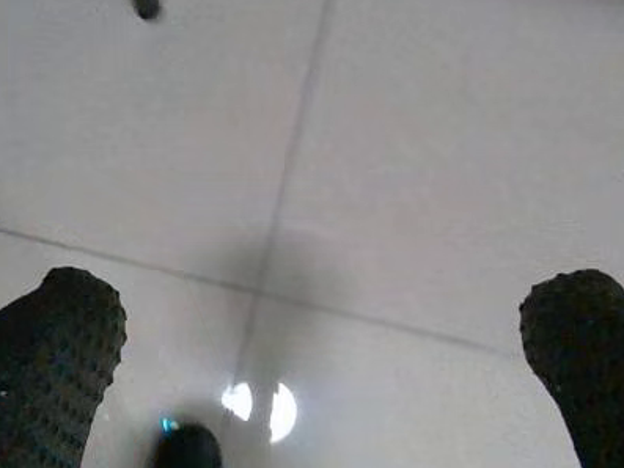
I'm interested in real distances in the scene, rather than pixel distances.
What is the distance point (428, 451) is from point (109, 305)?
0.594 meters

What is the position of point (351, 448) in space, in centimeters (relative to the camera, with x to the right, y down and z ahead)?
(3.9, 21.3, 63.2)

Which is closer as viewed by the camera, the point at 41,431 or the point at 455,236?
the point at 41,431

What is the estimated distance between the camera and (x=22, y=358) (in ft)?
0.231

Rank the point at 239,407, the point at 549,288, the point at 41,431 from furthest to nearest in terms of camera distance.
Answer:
1. the point at 239,407
2. the point at 549,288
3. the point at 41,431

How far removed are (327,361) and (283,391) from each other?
5.3 cm

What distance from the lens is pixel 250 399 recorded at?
0.636 metres

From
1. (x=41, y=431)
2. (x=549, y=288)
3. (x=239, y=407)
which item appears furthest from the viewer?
(x=239, y=407)

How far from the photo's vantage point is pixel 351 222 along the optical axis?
0.670 metres

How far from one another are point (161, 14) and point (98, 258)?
27.9 centimetres

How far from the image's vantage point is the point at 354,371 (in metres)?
0.644

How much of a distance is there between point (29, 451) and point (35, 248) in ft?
2.084

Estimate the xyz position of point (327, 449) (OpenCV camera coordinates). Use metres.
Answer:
(0.015, 0.214, 0.631)

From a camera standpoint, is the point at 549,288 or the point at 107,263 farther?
the point at 107,263

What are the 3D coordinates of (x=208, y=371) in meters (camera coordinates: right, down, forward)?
(-0.105, 0.139, 0.637)

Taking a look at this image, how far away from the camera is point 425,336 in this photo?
2.145 ft

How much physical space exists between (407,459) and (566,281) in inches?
22.82

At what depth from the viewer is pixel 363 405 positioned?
639 mm

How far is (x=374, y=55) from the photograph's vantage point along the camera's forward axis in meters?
0.707

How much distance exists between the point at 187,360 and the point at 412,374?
227 mm

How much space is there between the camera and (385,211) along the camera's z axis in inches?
26.54

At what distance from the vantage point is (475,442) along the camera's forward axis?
638mm

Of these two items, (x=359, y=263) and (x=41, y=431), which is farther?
(x=359, y=263)
